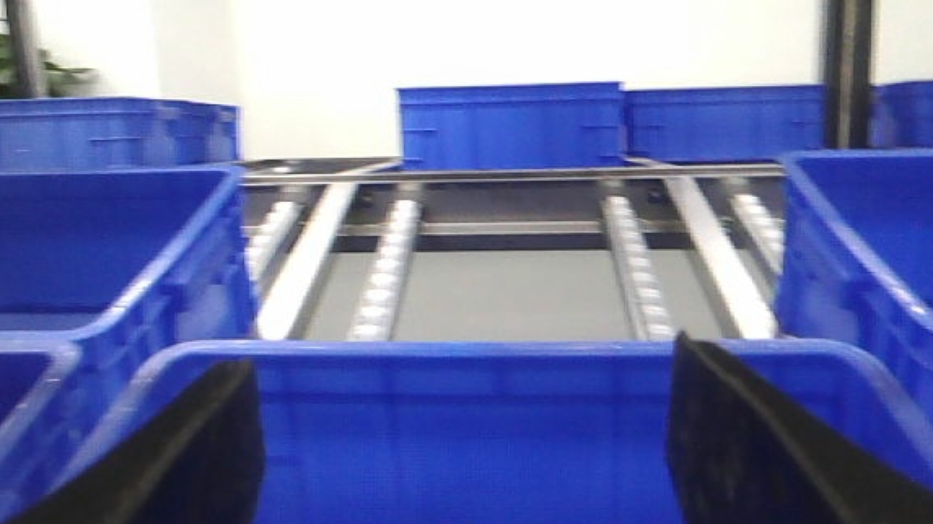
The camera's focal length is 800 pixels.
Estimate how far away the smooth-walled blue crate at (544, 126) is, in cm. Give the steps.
Physical size ~ 38.8 cm
Opposite edges: (402, 130), (620, 124)
Size in pixels = sqrt((620 - 402)**2 + (130 - 124)**2) = 218 px
Distance = focal length * physical size / size in pixels = 800 * 38.8 / 218 = 142.4 cm
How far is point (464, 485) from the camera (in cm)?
50.8
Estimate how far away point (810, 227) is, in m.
0.643
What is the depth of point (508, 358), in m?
0.471
